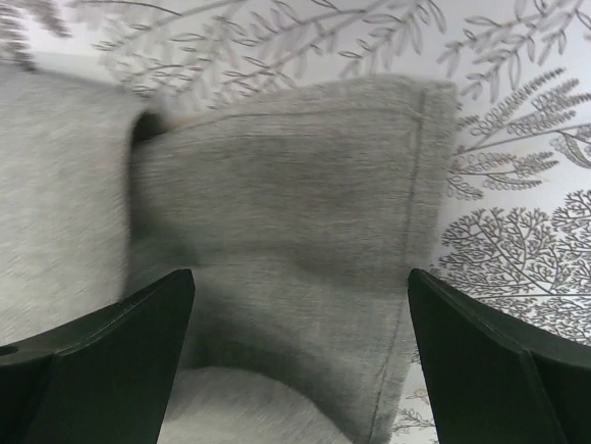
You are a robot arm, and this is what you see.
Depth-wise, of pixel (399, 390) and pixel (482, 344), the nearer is pixel (482, 344).
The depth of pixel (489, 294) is 154 millimetres.
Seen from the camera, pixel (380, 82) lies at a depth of 119 millimetres.
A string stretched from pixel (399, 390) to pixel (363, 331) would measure 41 millimetres.
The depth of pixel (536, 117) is 119 millimetres.
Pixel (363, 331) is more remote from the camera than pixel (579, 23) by 58 millimetres.
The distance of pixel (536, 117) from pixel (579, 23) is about 26 millimetres.
